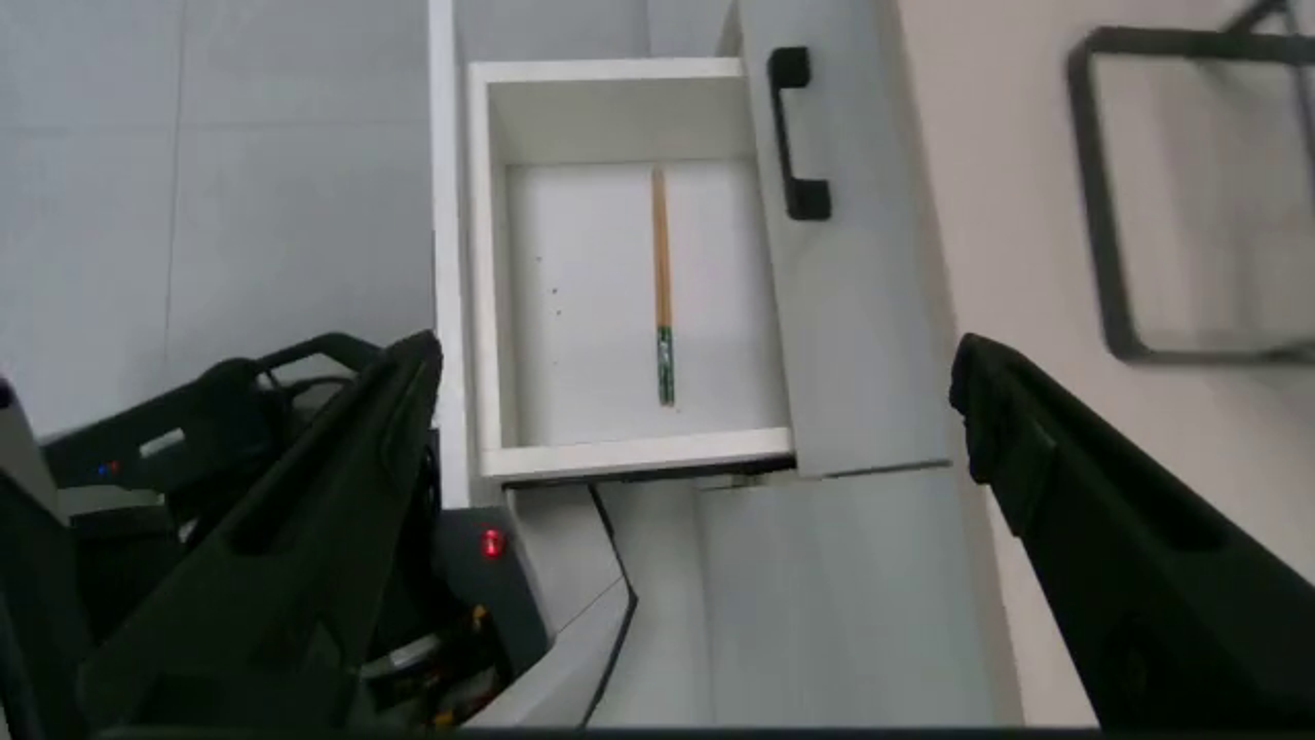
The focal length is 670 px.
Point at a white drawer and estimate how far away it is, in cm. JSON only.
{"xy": [810, 368], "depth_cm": 40.2}
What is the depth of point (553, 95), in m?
0.553
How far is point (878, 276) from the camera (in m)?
0.306
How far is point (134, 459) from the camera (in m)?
0.650
